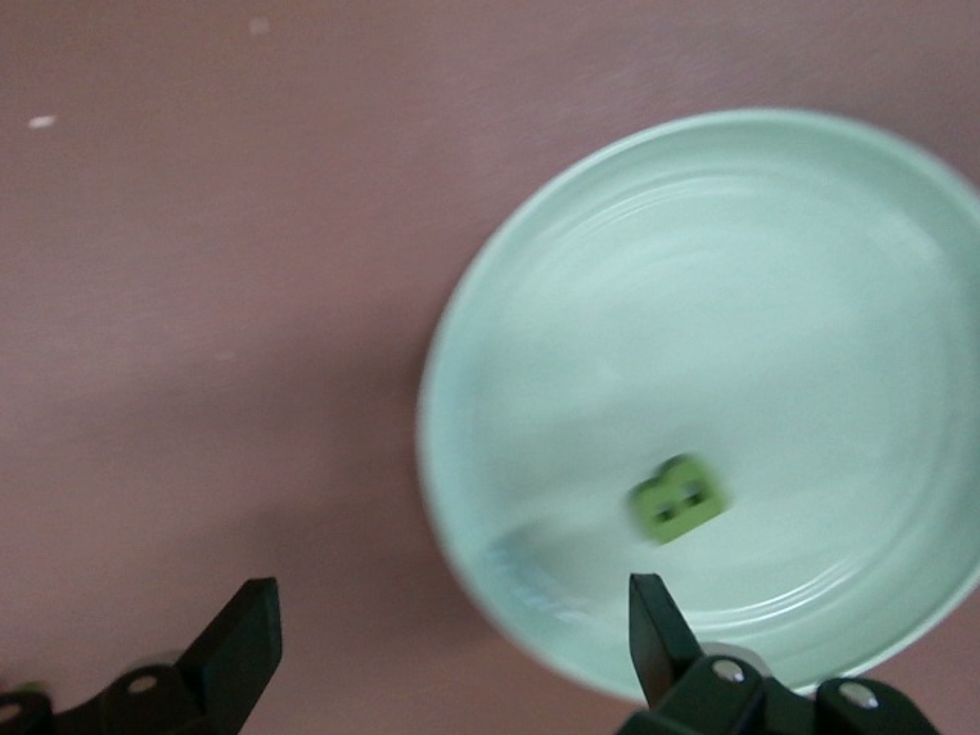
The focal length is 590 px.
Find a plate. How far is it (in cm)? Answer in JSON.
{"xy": [767, 274], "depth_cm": 20.1}
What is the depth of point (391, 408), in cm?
21.6
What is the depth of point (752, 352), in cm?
20.6
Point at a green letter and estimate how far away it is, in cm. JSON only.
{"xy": [679, 498], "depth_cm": 21.0}
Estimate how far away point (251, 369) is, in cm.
21.4
